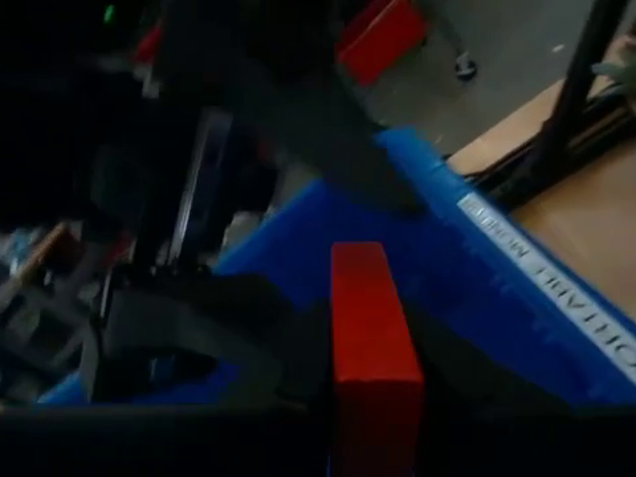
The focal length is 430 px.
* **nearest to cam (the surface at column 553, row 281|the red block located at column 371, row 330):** the red block located at column 371, row 330
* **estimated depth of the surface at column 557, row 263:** 16.4cm
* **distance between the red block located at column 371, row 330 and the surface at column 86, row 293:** 387.8cm
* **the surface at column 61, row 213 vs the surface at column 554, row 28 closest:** the surface at column 61, row 213
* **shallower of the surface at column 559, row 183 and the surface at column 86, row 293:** the surface at column 559, row 183
